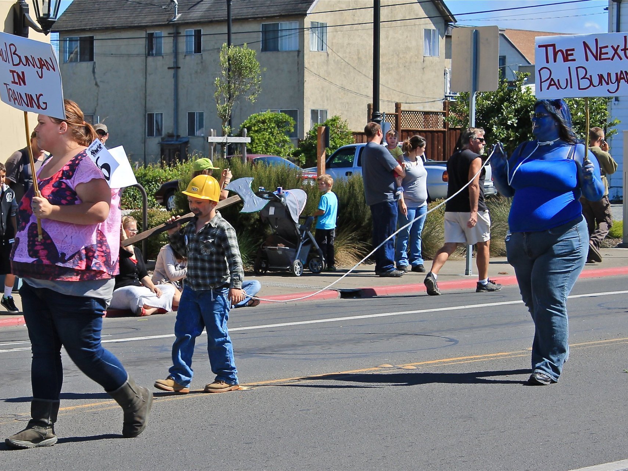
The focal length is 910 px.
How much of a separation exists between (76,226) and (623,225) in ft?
52.1

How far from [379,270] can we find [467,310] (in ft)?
10.8

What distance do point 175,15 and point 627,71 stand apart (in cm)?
3847

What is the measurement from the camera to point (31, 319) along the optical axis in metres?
4.88

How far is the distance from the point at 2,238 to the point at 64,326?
6110 millimetres

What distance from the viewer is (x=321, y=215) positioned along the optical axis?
1390 cm

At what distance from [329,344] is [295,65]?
33.8 m

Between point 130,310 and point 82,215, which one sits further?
point 130,310

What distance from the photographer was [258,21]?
41666 mm

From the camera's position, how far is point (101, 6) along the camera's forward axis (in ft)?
154

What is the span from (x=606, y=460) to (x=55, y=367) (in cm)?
298

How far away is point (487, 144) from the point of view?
24.7 metres

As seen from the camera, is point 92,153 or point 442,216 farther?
point 442,216

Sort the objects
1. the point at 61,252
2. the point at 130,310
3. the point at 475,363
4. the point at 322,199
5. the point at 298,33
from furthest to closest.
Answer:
the point at 298,33 → the point at 322,199 → the point at 130,310 → the point at 475,363 → the point at 61,252

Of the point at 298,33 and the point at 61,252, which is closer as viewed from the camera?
the point at 61,252

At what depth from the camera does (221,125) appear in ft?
138

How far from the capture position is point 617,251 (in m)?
17.5

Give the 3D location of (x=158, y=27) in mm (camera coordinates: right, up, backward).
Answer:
(-7588, 10102, -44214)

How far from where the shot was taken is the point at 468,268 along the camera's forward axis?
45.1ft

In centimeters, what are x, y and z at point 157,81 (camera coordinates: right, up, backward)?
(-774, 762, -4487)

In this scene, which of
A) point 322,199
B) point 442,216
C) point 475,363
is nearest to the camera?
point 475,363

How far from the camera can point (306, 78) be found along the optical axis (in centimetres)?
4103

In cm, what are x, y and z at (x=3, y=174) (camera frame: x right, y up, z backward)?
(-359, 70, -1051)
